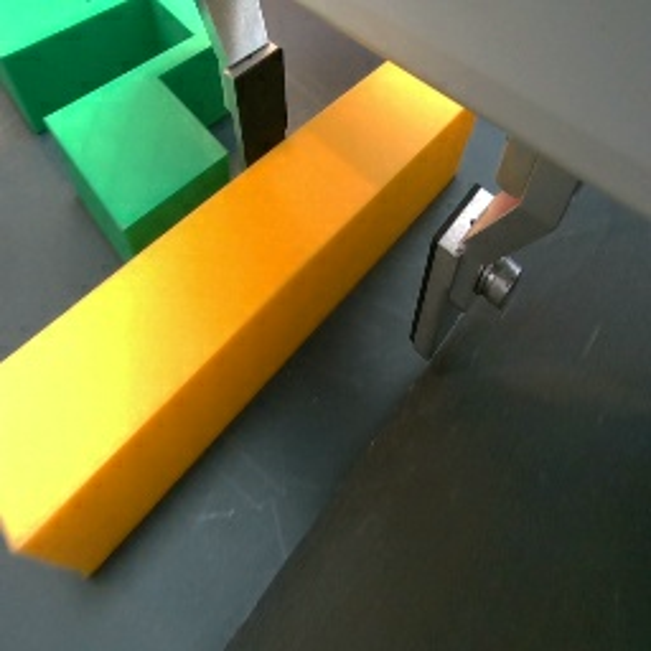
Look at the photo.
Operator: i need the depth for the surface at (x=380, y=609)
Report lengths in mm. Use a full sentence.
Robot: Seen from the camera, the surface at (x=380, y=609) lies at a depth of 86 mm.
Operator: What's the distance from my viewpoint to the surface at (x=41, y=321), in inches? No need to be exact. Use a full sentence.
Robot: In camera coordinates, the surface at (x=41, y=321) has a depth of 6 in.
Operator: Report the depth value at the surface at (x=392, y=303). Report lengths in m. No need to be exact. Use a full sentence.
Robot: The z-distance from the camera to the surface at (x=392, y=303) is 0.16 m.
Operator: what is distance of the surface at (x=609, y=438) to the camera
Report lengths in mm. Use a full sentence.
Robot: The estimated depth of the surface at (x=609, y=438) from the camera is 84 mm.
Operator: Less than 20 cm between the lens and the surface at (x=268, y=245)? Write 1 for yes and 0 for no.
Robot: 1
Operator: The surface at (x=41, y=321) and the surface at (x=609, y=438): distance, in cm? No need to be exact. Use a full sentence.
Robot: distance from the surface at (x=41, y=321) to the surface at (x=609, y=438) is roughly 18 cm
